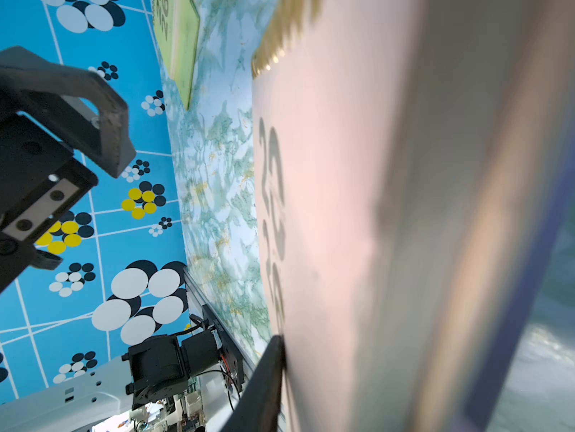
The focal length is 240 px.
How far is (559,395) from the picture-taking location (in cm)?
8.6

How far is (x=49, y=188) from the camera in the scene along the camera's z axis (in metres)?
0.150

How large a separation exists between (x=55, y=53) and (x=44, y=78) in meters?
0.636

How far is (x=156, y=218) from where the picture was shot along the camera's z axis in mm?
670

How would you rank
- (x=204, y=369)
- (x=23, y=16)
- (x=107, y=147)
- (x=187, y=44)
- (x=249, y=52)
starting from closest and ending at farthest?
(x=107, y=147) → (x=249, y=52) → (x=187, y=44) → (x=204, y=369) → (x=23, y=16)

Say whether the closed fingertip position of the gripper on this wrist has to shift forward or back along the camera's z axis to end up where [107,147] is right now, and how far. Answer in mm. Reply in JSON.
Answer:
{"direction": "forward", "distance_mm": 38}

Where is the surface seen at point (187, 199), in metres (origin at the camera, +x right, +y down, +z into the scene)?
(-0.217, -0.035, 0.545)

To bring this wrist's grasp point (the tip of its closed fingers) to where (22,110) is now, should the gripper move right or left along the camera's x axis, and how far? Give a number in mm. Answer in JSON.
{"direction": "left", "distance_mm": 146}

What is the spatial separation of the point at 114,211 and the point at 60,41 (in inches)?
13.65

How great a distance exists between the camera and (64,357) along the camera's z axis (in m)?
0.619

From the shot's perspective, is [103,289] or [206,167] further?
[103,289]

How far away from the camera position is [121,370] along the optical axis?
38.6cm

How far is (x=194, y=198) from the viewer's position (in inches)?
19.19

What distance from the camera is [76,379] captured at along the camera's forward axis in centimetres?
36.4

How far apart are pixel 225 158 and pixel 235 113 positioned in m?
0.067

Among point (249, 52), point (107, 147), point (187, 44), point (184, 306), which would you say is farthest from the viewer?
point (184, 306)

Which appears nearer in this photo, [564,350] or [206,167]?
[564,350]

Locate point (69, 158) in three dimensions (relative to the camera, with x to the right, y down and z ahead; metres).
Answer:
(-0.131, -0.033, 0.156)

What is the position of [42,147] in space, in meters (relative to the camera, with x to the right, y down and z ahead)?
(-0.140, -0.037, 0.149)

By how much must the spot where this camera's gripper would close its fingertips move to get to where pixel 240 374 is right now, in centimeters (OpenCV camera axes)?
(-8.0, 18.3, 29.4)

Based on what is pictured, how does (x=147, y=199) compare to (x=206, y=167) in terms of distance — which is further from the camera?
(x=147, y=199)

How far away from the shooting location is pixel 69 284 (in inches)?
23.57

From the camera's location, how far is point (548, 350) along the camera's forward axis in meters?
0.087

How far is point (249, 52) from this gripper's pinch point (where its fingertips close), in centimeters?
25.1

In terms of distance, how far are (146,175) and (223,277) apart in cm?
39.3

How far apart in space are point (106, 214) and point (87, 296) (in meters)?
0.188

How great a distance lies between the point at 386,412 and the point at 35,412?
46.4cm
